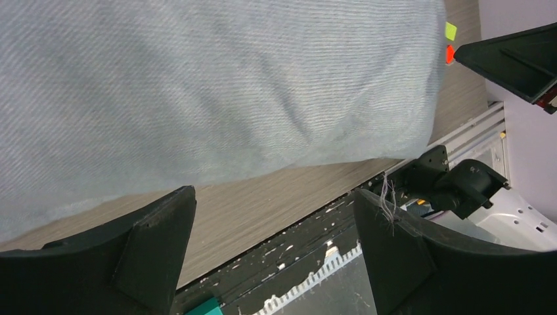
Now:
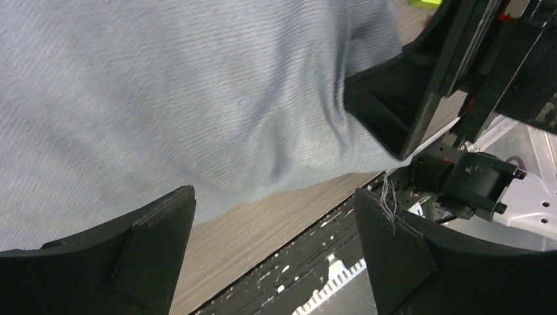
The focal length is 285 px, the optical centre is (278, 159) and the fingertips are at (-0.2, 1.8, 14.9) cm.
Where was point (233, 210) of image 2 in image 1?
[257, 182]
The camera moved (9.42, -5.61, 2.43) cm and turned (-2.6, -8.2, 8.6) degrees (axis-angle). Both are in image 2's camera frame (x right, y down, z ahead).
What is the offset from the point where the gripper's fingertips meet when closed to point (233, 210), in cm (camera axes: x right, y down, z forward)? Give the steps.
Same point in image 1: (257, 182)
Lens distortion: small
Without the rotation = (257, 182) rotated by (2.6, 8.2, -8.6) degrees = (300, 169)
Parallax in x = 300 - 233 = 67 px
Pixels from centre = 300 - 278 = 22 px
Depth = (focal length · move right - pixels from centre · move ahead) / parallax = (285 · 9.42 - 22 · 2.43) / 67 = (2684.7 - 53.46) / 67 = 2631.24 / 67 = 39.3 cm
Right of the camera = (x - centre x) · depth / focal length = (233 - 278) · 39.3 / 285 = -6.2 cm
Down from the camera = (y - centre y) · depth / focal length = (210 - 159) · 39.3 / 285 = 7.0 cm
From the fingertips = (right, down, depth) - fingertips = (-6.2, 7.0, 39.3) - (-0.2, 1.8, 14.9) = (-6.0, 5.2, 24.4) cm
Would closing now pinch that exact spot? no
